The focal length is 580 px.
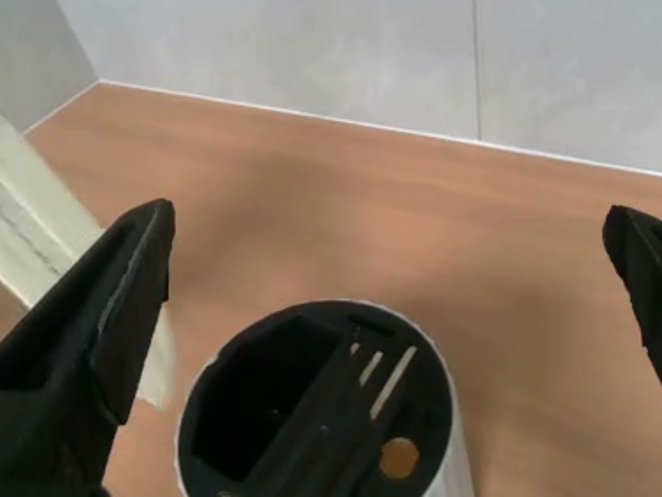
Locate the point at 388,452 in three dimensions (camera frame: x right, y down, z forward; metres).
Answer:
(0.029, 0.100, 0.284)

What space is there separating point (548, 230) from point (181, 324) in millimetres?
430

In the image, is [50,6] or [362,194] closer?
[362,194]

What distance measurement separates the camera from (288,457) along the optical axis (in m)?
0.290

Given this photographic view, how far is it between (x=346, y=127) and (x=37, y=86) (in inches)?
23.56

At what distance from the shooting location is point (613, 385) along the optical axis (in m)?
0.496

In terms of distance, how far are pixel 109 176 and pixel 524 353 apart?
2.339ft

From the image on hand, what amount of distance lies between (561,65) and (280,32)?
385 millimetres

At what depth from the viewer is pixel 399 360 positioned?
31.3 cm

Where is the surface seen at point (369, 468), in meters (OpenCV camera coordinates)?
(0.019, 0.106, 0.279)

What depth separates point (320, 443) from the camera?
29.2 cm

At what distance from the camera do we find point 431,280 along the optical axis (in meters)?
0.631

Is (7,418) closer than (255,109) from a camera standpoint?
Yes

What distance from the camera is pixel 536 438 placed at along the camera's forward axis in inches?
18.78

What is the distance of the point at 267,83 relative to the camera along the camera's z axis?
2.903ft

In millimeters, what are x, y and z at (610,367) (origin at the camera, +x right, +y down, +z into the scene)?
(251, 107, 509)

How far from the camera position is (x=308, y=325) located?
1.112ft

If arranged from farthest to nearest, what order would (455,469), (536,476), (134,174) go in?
(134,174) → (536,476) → (455,469)

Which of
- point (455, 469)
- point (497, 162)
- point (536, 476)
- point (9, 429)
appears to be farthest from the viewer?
point (497, 162)

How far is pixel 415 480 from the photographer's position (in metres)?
0.268

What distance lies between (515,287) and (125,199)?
57.9 cm

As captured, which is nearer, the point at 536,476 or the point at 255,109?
the point at 536,476

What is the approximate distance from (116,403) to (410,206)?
64.9 centimetres
